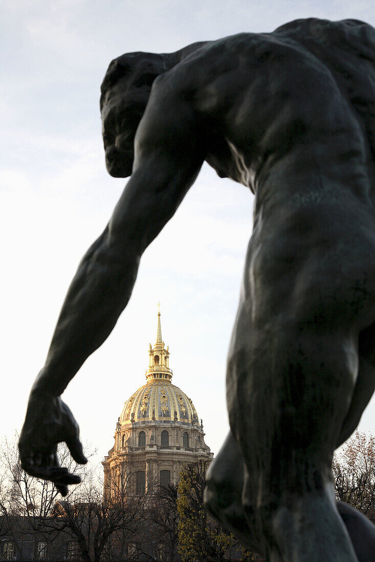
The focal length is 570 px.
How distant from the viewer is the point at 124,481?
5362 centimetres

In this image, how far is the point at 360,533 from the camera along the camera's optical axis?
1.07 m

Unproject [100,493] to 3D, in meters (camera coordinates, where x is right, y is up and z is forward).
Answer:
(-6.10, -14.85, 39.78)

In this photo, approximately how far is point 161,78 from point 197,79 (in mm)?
135

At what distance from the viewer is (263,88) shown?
44.1 inches

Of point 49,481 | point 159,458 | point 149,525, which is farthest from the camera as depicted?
point 159,458

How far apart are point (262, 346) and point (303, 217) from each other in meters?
0.23

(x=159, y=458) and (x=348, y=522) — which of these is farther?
(x=159, y=458)

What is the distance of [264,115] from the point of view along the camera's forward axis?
1095mm

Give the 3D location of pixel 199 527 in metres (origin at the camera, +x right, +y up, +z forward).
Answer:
(0.52, -10.95, 25.33)

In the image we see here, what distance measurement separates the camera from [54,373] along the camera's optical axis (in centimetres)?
117

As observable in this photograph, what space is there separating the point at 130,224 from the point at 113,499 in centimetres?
4302

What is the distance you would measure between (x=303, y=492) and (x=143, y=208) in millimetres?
638

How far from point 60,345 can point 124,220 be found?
0.95 ft

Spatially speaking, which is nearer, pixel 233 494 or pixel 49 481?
pixel 233 494

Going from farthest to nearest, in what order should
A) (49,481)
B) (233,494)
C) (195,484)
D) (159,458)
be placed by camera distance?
1. (159,458)
2. (195,484)
3. (49,481)
4. (233,494)

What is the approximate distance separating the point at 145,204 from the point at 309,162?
1.19 ft

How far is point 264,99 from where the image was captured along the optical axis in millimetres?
1107

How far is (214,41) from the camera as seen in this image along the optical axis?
1282 millimetres

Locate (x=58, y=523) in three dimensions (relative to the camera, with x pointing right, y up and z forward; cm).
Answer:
(-719, -1351, 3170)

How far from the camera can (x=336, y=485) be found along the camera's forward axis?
2538 centimetres

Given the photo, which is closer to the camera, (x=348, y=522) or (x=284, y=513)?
(x=284, y=513)

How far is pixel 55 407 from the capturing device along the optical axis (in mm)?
1190
